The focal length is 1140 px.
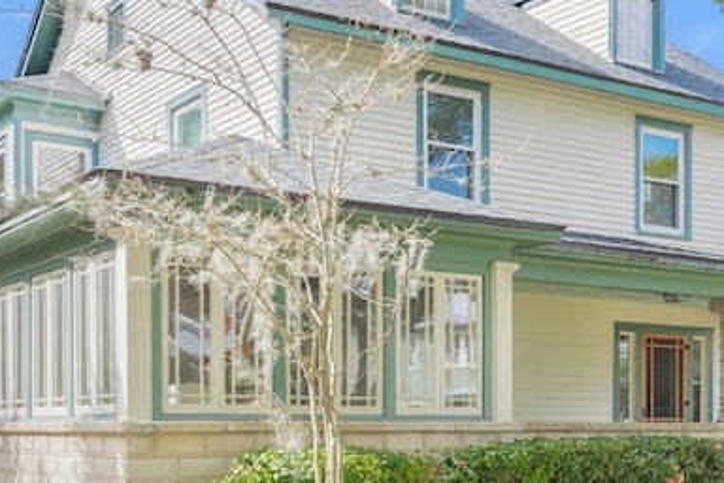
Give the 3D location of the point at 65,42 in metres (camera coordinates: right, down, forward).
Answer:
(-4.78, -3.21, 18.95)

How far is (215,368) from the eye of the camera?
9793 mm

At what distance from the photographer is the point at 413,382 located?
11075mm

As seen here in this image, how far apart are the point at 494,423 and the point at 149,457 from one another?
3.49 meters

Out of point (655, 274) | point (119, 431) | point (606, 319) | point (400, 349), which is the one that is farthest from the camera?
point (606, 319)

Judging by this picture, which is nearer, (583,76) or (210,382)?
(210,382)

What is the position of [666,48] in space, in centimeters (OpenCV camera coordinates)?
(514, -327, 1909)

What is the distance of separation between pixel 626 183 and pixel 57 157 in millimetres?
8298

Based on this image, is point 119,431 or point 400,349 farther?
point 400,349

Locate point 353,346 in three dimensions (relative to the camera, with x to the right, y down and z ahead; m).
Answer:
(-0.08, 1.00, 10.94)

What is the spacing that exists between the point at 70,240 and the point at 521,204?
6768 millimetres

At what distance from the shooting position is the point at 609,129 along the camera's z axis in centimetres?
1629

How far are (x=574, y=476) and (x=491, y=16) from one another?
8.54m

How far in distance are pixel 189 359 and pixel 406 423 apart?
2128mm

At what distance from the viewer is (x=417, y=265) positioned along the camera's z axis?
976 cm

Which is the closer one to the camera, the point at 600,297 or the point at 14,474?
the point at 14,474

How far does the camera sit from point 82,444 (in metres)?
10.0

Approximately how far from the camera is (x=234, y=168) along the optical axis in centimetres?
986

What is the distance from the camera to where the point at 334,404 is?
835 cm

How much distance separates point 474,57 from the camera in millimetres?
14380

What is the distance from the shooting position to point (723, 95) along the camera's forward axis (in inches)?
687

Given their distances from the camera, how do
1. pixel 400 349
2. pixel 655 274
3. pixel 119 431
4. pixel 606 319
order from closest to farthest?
pixel 119 431, pixel 400 349, pixel 655 274, pixel 606 319

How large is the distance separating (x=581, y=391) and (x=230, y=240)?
9512 millimetres
